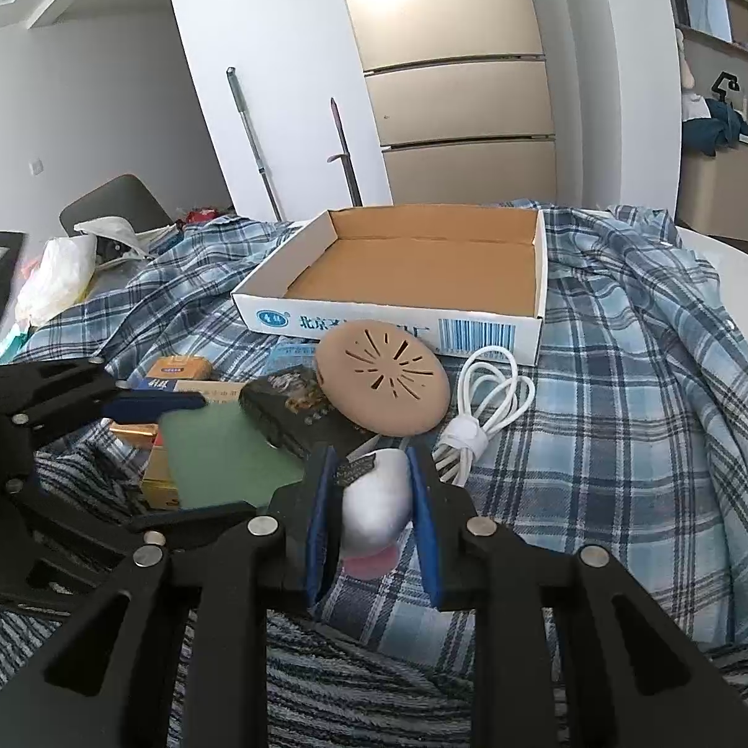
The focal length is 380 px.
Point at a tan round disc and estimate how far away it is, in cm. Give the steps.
Position in the image: (382, 384)
Edges: (319, 342), (445, 414)
Apparent size = sqrt((445 - 319)^2 + (414 - 342)^2) = 145 px
Real size: about 7.9 cm
Depth = focal length * real size / apparent size = 380 * 7.9 / 145 = 20.7 cm
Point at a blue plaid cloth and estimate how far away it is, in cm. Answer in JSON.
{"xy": [645, 412], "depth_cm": 18.2}
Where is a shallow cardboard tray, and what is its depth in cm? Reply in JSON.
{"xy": [397, 320], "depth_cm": 23.9}
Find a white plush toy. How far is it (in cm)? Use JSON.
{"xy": [375, 490], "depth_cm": 9.5}
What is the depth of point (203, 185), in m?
3.088
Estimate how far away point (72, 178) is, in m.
1.839
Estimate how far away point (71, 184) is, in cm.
183.9
